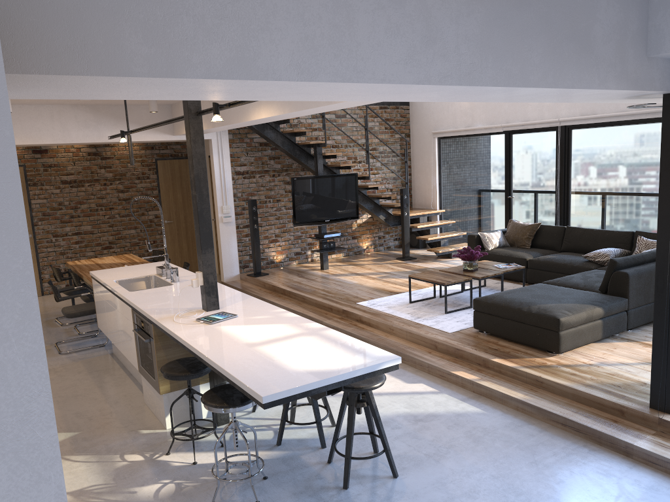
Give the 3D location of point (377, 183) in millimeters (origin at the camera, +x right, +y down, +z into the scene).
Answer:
(778, -1413, 10699)

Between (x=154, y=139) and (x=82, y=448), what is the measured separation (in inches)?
210

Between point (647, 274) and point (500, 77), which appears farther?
point (647, 274)

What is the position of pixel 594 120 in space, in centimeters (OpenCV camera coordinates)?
(348, -187, 779)

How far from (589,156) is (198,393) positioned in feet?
21.2

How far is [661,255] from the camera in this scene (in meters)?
3.70

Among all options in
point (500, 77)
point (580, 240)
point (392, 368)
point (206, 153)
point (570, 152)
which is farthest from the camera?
point (206, 153)

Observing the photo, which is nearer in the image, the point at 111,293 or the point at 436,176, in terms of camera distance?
the point at 111,293

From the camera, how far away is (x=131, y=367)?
5634 mm

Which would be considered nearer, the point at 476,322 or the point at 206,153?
the point at 476,322

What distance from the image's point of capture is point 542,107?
845cm

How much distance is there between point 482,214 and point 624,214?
250cm

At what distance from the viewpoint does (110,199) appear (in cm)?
989

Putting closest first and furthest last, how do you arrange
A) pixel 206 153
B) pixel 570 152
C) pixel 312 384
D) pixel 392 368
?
pixel 312 384 → pixel 392 368 → pixel 570 152 → pixel 206 153

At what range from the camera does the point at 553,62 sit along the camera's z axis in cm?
282

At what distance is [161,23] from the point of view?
1816mm

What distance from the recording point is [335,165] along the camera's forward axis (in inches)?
365

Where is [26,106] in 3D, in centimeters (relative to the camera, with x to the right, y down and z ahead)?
(-401, -200, 754)

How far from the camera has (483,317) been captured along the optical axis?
18.4ft

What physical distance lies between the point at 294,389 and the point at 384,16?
5.55 feet

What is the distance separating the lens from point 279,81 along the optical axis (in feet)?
6.76

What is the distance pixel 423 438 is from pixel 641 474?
4.45 feet

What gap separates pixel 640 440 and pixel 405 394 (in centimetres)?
178
